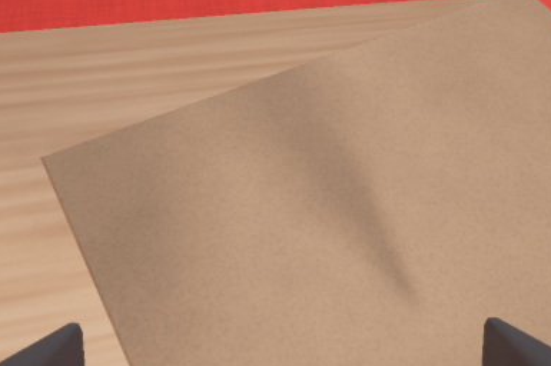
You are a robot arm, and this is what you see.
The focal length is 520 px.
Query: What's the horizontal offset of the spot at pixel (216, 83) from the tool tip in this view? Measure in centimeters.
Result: 2.6 cm to the left
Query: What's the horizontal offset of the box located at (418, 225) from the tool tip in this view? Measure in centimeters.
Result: 3.6 cm to the right
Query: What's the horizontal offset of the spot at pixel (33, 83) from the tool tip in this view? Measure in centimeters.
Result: 9.2 cm to the left
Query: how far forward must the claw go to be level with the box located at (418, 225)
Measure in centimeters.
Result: about 3.8 cm
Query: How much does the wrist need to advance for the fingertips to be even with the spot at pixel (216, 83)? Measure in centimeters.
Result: about 11.0 cm
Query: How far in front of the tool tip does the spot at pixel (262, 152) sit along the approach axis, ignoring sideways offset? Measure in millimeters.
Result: about 50 mm
